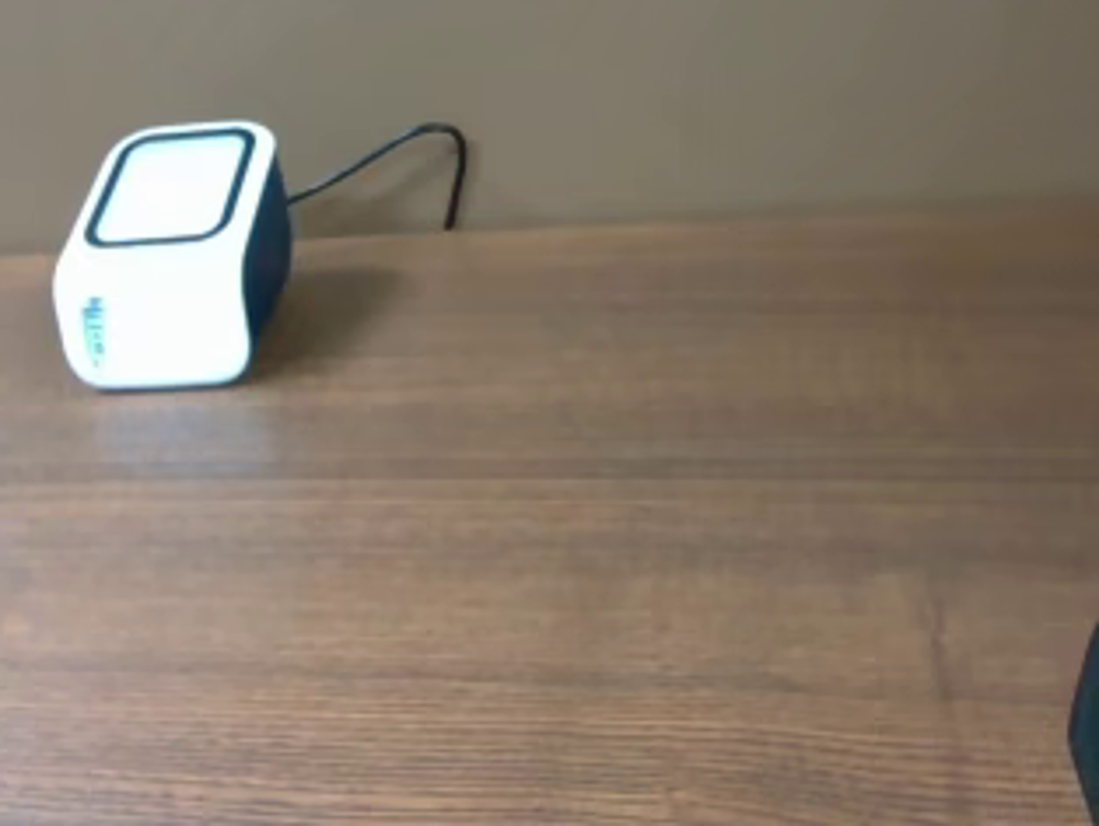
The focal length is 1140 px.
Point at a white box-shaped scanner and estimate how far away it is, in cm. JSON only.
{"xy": [176, 250], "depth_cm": 50.2}
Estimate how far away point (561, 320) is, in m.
0.532
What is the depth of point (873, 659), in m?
0.329
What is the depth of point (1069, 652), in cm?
32.2
